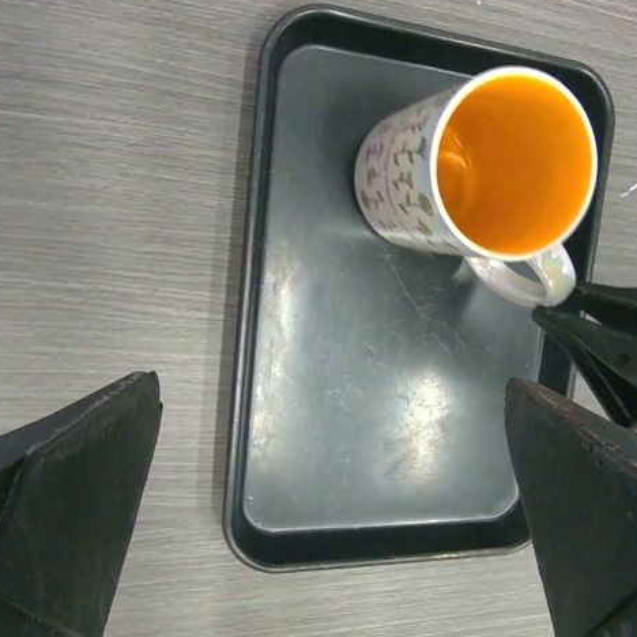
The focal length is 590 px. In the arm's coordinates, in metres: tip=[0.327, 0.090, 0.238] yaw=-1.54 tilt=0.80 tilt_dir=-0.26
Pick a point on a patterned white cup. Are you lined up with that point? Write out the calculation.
Patterned white cup: at (398, 191)
Going straight down, the gripper lands at: (231, 303)
Gap right in the image ~ 0.076 m
Gap up in the image ~ 0.063 m
Image right, in the arm's axes = (cos(yaw), sin(yaw)) = (cos(-1.54), sin(-1.54)) = (0.031, -1.000)
Image up, in the arm's axes = (-sin(yaw), cos(yaw)) = (1.000, 0.031)
Move = gap right * image right + gap up * image up = 0.076 * (0.031, -1.000) + 0.063 * (1.000, 0.031) = (0.065, -0.074) m
New position = tip + move = (0.327, 0.090) + (0.065, -0.074) = (0.392, 0.016) m
Distance to move = sqrt(0.065**2 + (-0.074)**2) = 0.098 m
Lined up (within 0.02 m)? 0.098 >= 0.02, so no
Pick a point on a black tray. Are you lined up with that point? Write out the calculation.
Black tray: at (381, 347)
Going straight down, the gripper lands at: (231, 303)
Gap right in the image ~ 0.100 m
Gap up in the image ~ -0.032 m
Image right, in the arm's axes = (cos(yaw), sin(yaw)) = (cos(-1.54), sin(-1.54)) = (0.031, -1.000)
Image up, in the arm's axes = (-sin(yaw), cos(yaw)) = (1.000, 0.031)
Move = gap right * image right + gap up * image up = 0.100 * (0.031, -1.000) + (-0.032) * (1.000, 0.031) = (-0.029, -0.101) m
New position = tip + move = (0.327, 0.090) + (-0.029, -0.101) = (0.298, -0.011) m
Distance to move = sqrt((-0.029)**2 + (-0.101)**2) = 0.105 m
Lined up (within 0.02 m)? 0.105 >= 0.02, so no
